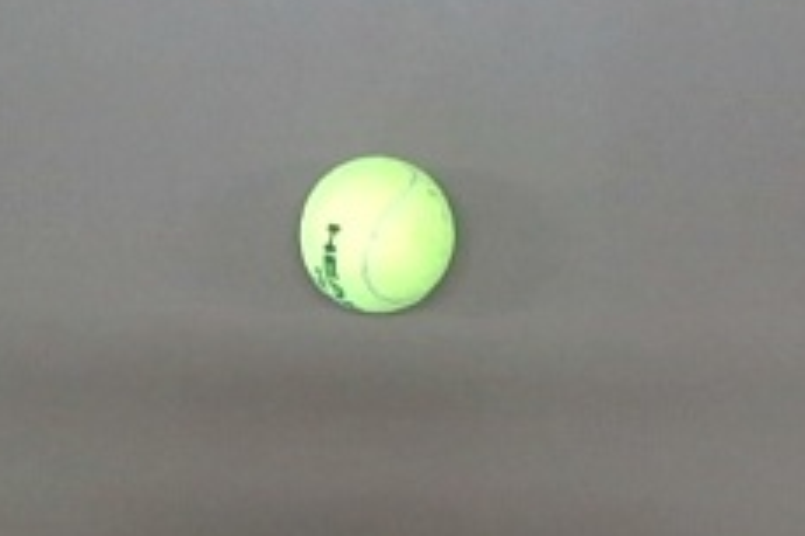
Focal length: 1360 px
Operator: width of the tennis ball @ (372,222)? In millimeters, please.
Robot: around 63 mm
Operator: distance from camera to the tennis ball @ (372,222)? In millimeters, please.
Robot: around 555 mm
